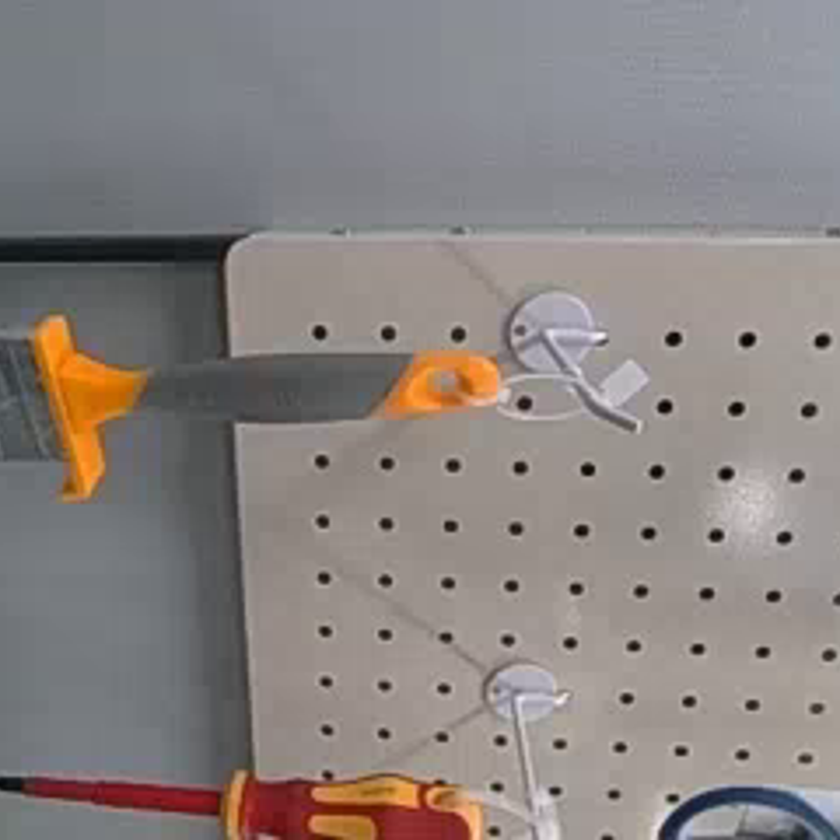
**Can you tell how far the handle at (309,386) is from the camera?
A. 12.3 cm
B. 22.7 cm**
B

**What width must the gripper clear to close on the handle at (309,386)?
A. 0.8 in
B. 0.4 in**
A

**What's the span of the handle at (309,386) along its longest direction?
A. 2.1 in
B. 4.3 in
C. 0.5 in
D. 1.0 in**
B

